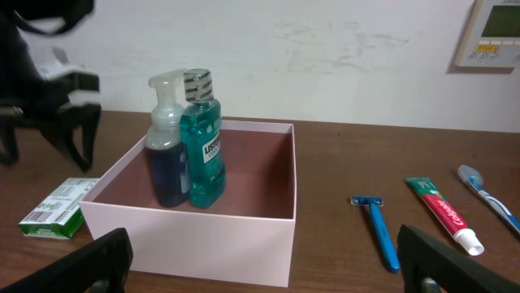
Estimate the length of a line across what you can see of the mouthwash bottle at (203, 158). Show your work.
Actual size ≈ 17.8 cm
Edge pixels: (196, 69), (207, 207)
Apparent size = √((207 - 196)² + (207 - 69)²) = 138 px
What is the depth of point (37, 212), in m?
0.311
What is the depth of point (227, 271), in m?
0.253
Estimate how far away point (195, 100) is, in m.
0.303
